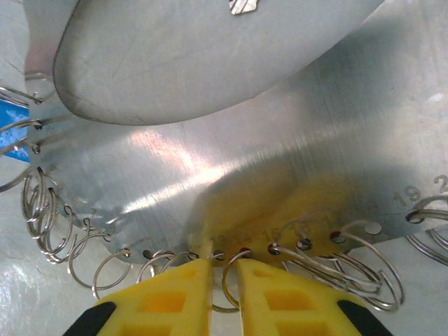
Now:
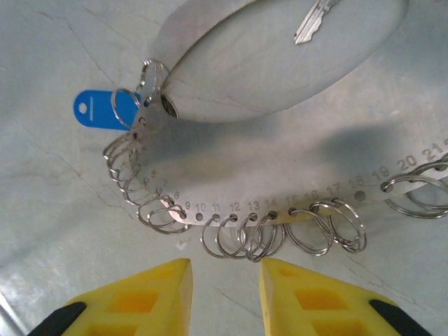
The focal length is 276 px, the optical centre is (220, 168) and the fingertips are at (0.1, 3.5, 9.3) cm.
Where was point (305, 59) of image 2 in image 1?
[250, 39]
